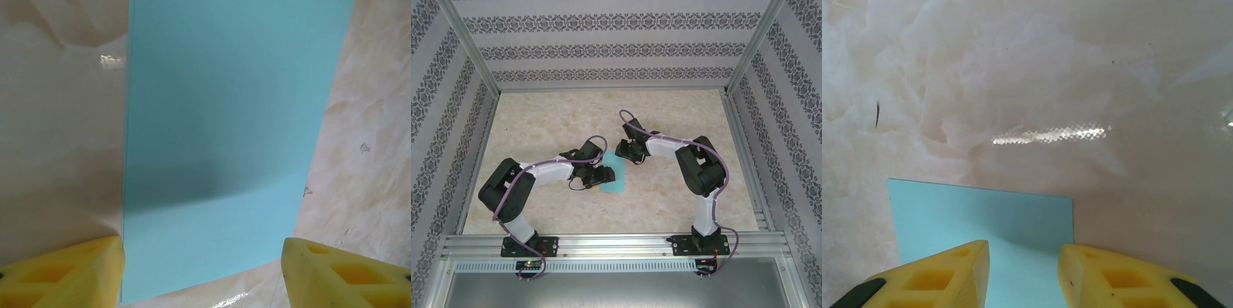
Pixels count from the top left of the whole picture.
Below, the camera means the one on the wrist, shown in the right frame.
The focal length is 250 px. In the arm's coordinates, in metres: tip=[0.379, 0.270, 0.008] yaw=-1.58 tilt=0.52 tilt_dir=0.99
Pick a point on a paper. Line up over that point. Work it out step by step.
Paper: pixel (982, 219)
Going straight down, the gripper lands at: (1033, 247)
Offset right in the picture ≈ -0.023 m
Offset up in the picture ≈ 0.007 m
Picture right, in the arm's axes = (cos(yaw), sin(yaw)) = (cos(-1.58), sin(-1.58)) = (-0.009, -1.000)
Picture up, in the arm's axes = (-sin(yaw), cos(yaw)) = (1.000, -0.009)
Move = offset right × picture right + offset up × picture up = -0.023 × (-0.009, -1.000) + 0.007 × (1.000, -0.009) = (0.007, 0.023) m
Goal = tip + move = (0.379, 0.270) + (0.007, 0.023) = (0.386, 0.293) m
Distance to move = √(0.007² + 0.023²) = 0.024 m
Lined up before moving (within 0.02 m)? 0.024 ≥ 0.02, so no
